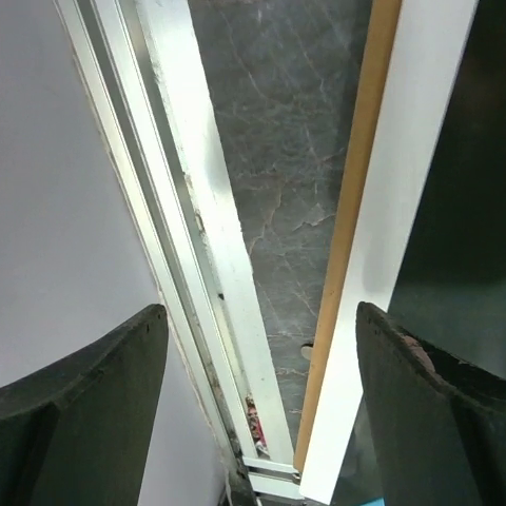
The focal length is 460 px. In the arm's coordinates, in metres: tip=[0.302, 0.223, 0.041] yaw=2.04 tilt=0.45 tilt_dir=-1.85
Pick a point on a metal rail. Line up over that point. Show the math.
Metal rail: at (202, 211)
Going straight down, the gripper lands at: (286, 263)
Error right in the image ≈ -0.038 m
Error up in the image ≈ 0.010 m
Image right, in the arm's axes = (cos(yaw), sin(yaw)) = (cos(2.04), sin(2.04)) = (-0.452, 0.892)
Image up, in the arm's axes = (-sin(yaw), cos(yaw)) = (-0.892, -0.452)
Move = error right × image right + error up × image up = -0.038 × (-0.452, 0.892) + 0.010 × (-0.892, -0.452) = (0.008, -0.038) m
Goal = tip + move = (0.302, 0.223) + (0.008, -0.038) = (0.310, 0.185) m
Length of the move = √(0.008² + (-0.038)²) = 0.039 m
Lined up to begin with (within 0.02 m)? 0.039 ≥ 0.02, so no
